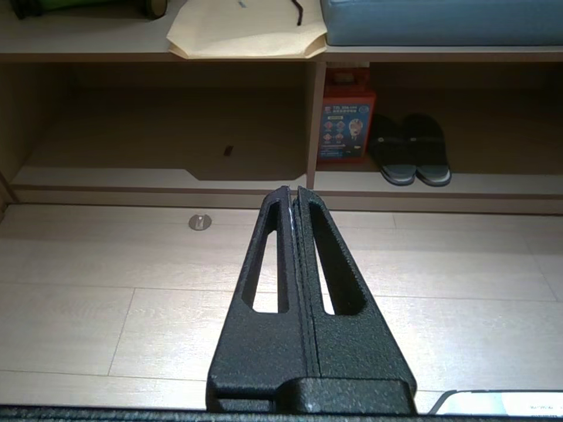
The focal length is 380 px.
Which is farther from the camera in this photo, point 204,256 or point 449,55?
point 204,256

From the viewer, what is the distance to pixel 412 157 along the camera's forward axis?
3.362 ft

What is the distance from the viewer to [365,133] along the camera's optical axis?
3.237 ft

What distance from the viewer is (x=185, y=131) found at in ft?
3.636

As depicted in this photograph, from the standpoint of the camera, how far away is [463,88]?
4.269 feet

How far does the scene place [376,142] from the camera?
1.061m

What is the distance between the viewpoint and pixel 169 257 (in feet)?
3.009

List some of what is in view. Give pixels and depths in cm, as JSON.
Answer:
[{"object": "shoe shelf", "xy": [516, 184], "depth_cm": 99.9}]

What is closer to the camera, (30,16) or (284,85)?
(30,16)

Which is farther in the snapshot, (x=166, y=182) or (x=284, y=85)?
(x=284, y=85)

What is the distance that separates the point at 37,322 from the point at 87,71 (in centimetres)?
83.5

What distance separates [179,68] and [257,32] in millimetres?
565

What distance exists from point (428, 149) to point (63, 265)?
983mm

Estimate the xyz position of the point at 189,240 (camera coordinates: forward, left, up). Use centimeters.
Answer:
(95.2, 23.4, -7.4)

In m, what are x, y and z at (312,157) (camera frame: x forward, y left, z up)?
(0.907, -0.072, 0.127)

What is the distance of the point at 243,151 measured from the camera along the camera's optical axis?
1.039 metres

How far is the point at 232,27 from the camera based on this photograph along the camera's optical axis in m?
0.754

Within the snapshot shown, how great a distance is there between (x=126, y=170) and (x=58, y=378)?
53.4 centimetres
